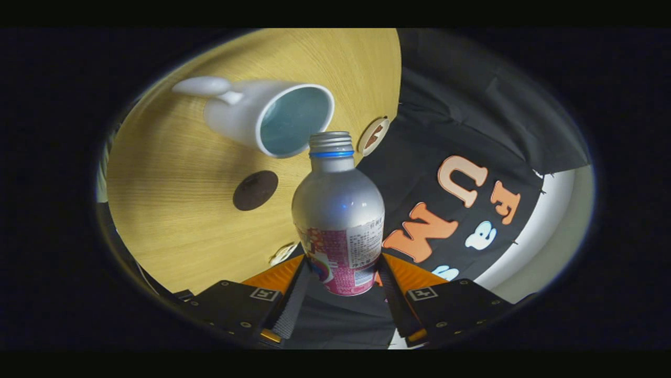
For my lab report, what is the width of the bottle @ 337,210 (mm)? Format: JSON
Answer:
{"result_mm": 63}
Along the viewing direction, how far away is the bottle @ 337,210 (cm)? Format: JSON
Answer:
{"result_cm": 9.8}
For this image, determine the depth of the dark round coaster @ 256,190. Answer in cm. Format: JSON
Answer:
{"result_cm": 28.6}
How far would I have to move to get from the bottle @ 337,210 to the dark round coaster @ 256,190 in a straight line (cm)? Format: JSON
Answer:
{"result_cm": 24.4}
